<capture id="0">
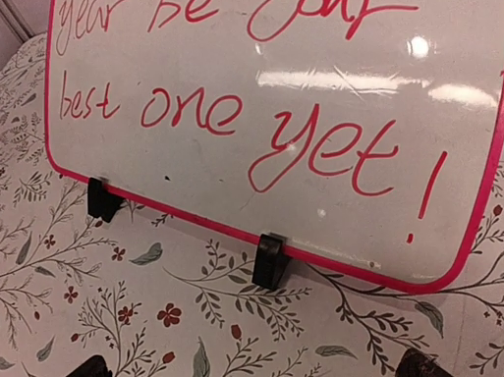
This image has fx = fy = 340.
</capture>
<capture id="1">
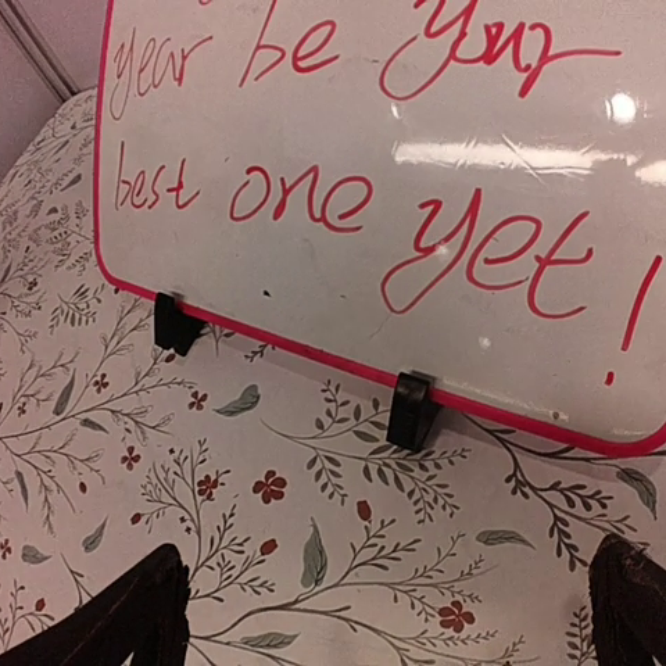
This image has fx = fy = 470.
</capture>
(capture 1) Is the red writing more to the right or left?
right
